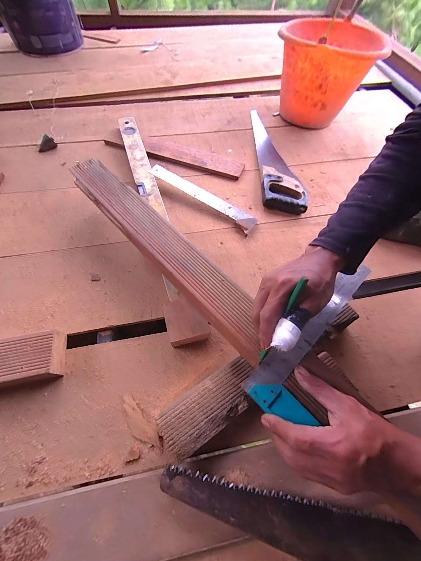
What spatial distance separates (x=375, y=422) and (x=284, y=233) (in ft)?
1.309

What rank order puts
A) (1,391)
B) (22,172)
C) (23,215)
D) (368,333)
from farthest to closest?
(22,172)
(23,215)
(368,333)
(1,391)

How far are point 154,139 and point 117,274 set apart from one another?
464 mm

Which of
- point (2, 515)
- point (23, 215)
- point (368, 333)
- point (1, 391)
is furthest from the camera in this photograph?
point (23, 215)

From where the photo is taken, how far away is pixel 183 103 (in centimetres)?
78.8

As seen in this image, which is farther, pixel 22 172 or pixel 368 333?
pixel 22 172

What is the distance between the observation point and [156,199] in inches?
20.93

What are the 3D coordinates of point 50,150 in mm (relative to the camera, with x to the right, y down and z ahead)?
(-457, -369, 629)

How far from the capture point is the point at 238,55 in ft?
3.173

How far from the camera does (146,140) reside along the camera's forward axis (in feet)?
2.166

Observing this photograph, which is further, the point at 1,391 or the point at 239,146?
the point at 239,146

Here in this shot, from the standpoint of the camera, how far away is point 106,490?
303 millimetres

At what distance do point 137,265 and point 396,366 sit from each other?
1.747ft

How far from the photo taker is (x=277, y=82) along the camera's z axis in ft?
2.882

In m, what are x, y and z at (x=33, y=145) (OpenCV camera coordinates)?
(-0.511, -0.391, 0.640)

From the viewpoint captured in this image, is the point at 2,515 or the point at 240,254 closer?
the point at 2,515

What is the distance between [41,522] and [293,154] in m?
0.932

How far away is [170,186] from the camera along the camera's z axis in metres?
0.570

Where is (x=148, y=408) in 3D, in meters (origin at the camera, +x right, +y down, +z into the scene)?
(-0.099, 0.205, 0.354)

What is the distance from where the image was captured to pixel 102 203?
44.2 centimetres

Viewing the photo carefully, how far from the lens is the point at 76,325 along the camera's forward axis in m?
0.410

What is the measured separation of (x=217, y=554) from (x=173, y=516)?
6.9 cm

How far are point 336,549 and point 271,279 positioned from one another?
0.340m
